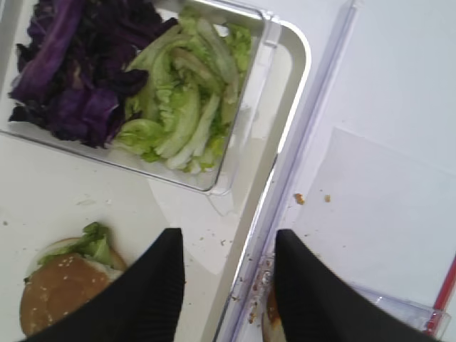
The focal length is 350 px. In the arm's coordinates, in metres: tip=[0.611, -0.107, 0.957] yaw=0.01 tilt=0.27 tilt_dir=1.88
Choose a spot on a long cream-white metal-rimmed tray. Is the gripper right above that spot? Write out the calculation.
Long cream-white metal-rimmed tray: pixel (54, 192)
Going straight down, the gripper lands at: (245, 172)
Error right in the image ≈ -0.168 m
Error up in the image ≈ -0.019 m
Image right, in the arm's axes = (cos(yaw), sin(yaw)) = (cos(0.01), sin(0.01)) = (1.000, 0.010)
Image up, in the arm's axes = (-sin(yaw), cos(yaw)) = (-0.010, 1.000)
Move = error right · image right + error up · image up = -0.168 · (1.000, 0.010) + (-0.019) · (-0.010, 1.000) = (-0.168, -0.021) m
Target = tip + move = (0.611, -0.107) + (-0.168, -0.021) = (0.443, -0.128) m
Distance to move = √((-0.168)² + (-0.021)²) = 0.169 m
Lined up (within 0.02 m)? 0.169 ≥ 0.02, so no
